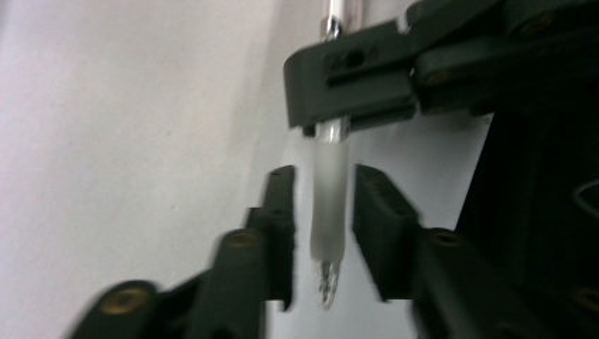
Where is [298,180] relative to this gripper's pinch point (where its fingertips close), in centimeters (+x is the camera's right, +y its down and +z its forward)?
(-1.0, -0.3, 3.2)

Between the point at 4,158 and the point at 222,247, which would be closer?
the point at 222,247

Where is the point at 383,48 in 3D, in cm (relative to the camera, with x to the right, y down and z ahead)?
(2.5, -3.6, 9.2)

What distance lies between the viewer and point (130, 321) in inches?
2.00

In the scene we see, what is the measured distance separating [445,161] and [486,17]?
0.081 meters

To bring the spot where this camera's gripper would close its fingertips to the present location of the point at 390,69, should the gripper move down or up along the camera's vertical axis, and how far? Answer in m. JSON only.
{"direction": "up", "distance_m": 0.038}

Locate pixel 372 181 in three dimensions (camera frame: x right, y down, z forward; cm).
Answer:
(2.3, 0.4, 9.6)

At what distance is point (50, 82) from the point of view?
0.452 ft

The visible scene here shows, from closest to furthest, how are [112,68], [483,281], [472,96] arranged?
[483,281]
[472,96]
[112,68]

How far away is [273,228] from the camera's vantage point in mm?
75

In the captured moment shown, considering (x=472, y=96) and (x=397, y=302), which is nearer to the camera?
(x=472, y=96)

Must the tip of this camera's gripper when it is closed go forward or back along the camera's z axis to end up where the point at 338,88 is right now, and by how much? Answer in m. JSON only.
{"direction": "back", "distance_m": 0.030}

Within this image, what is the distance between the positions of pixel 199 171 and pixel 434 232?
106 millimetres

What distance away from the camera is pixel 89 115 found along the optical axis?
0.139m

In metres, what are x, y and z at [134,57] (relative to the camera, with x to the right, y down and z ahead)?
(-0.075, -0.051, 0.139)

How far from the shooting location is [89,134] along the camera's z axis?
5.50 inches

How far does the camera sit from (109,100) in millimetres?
139

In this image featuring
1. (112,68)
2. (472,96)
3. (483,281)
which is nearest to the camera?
(483,281)

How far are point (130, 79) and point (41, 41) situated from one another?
0.137 feet

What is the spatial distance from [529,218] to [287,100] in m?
0.139

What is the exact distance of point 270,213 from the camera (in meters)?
0.078

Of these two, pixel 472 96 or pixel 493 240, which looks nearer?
pixel 472 96

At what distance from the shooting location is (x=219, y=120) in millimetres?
142

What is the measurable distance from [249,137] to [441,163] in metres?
0.093

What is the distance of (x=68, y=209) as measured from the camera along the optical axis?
0.141 meters

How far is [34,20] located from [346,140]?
0.151m

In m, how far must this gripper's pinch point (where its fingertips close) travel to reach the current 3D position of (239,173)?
0.049
